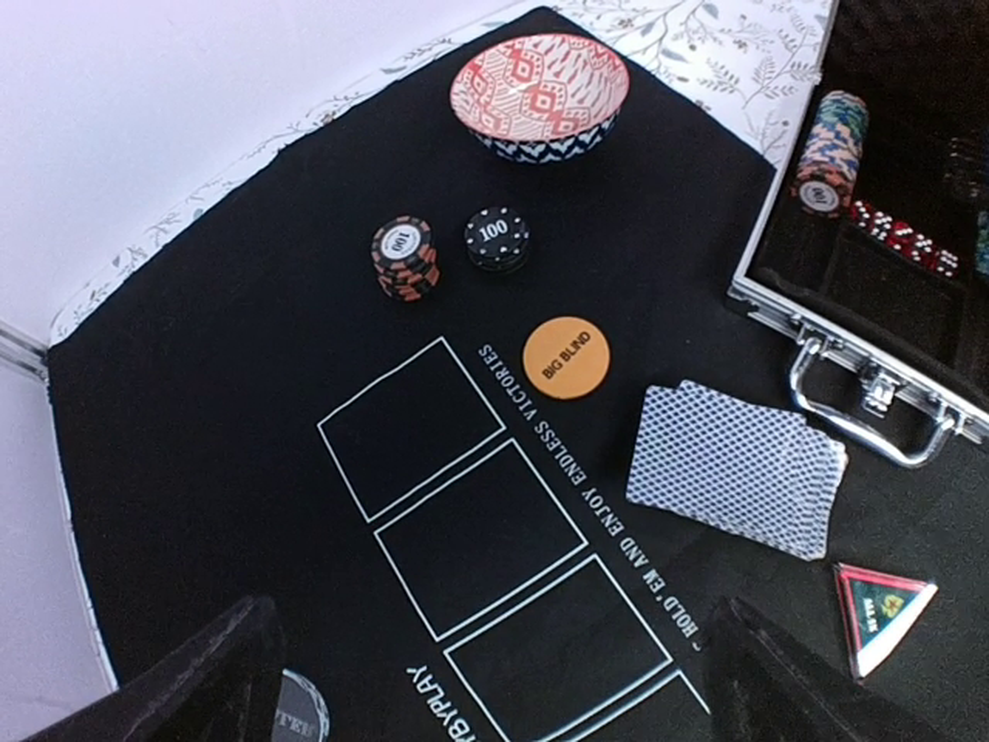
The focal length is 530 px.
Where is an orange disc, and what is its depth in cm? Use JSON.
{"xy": [564, 356], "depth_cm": 29.4}
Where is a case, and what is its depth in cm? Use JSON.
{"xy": [850, 325], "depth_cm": 23.3}
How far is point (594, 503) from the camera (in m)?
0.264
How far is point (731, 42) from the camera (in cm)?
37.1
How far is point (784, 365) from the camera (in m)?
0.267
